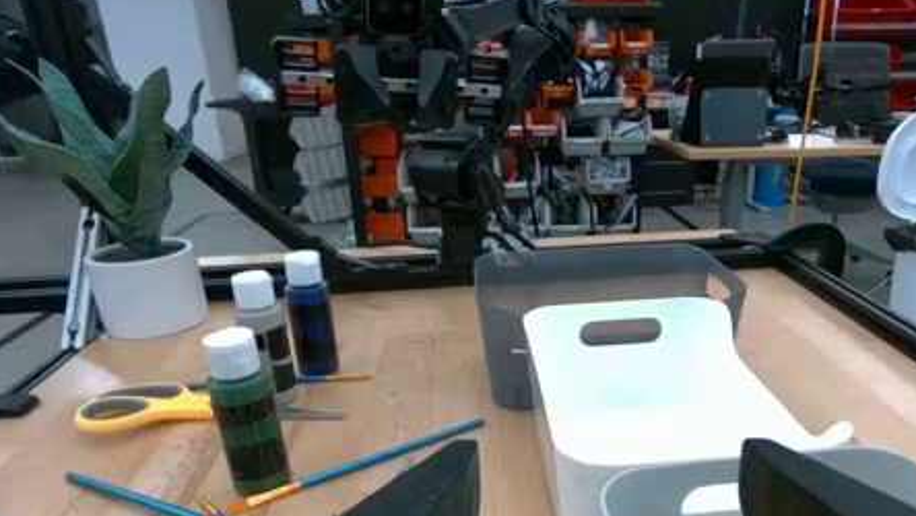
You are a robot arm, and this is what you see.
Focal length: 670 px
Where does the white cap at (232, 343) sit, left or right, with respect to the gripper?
left
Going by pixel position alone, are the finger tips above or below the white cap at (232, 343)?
below
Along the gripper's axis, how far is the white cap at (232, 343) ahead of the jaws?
~24.6 centimeters
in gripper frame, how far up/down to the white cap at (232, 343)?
down: 6.9 centimeters
